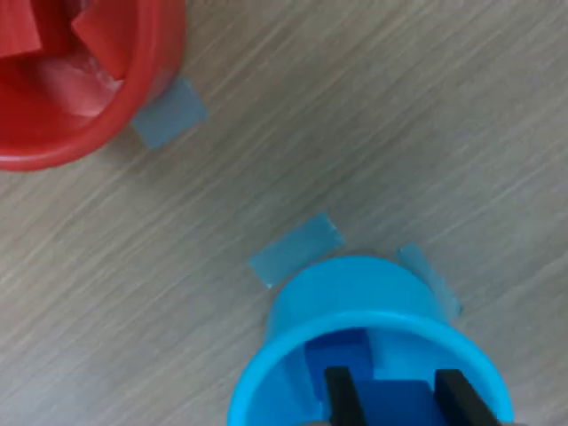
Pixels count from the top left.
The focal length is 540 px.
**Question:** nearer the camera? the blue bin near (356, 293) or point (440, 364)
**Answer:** blue bin near (356, 293)

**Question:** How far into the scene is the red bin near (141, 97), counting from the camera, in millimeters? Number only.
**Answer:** 162

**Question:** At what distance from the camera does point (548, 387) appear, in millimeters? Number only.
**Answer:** 266

